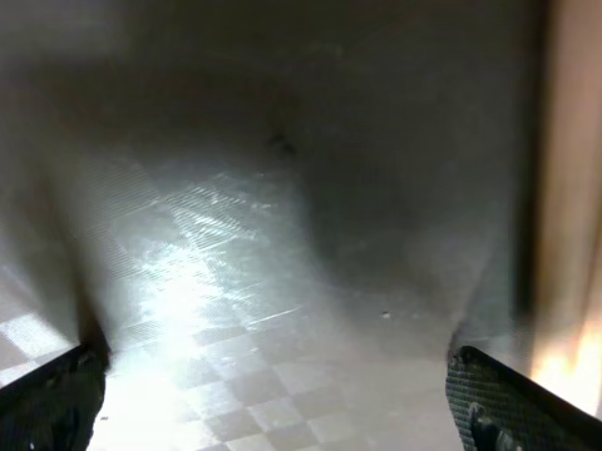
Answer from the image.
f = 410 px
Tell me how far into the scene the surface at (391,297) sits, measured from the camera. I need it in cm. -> 9 centimeters
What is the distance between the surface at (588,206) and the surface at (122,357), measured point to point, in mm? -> 102 millimeters
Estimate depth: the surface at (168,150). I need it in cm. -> 7 centimeters
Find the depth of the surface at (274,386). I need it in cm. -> 10 centimeters
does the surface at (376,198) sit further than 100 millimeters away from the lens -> nope
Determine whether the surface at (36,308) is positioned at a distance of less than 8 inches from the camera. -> yep
